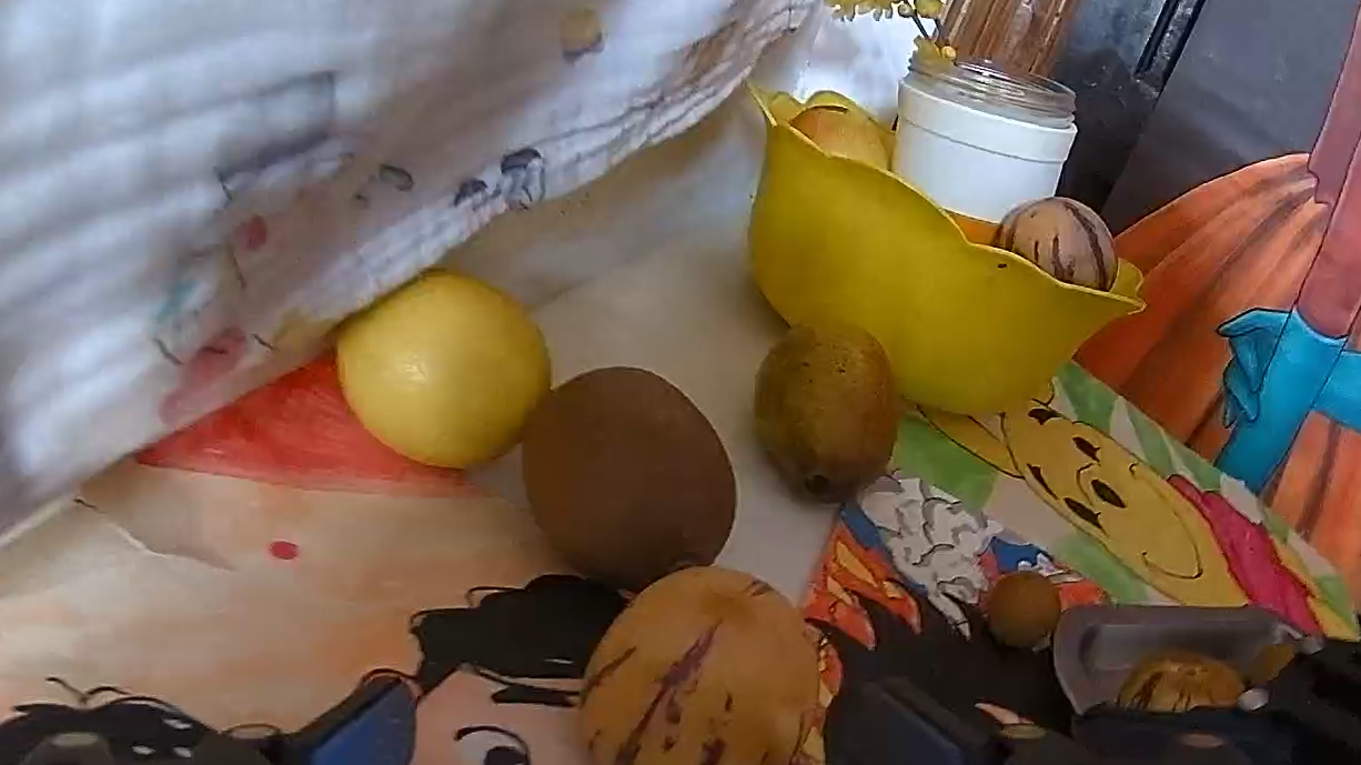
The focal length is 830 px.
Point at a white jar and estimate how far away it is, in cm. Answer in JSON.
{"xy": [985, 136], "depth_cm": 29.1}
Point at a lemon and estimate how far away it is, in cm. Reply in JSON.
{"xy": [442, 366], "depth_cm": 20.4}
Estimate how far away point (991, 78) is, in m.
0.300
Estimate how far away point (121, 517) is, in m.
0.165
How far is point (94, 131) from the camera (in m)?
0.079
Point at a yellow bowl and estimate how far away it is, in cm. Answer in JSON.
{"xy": [973, 326], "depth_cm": 30.7}
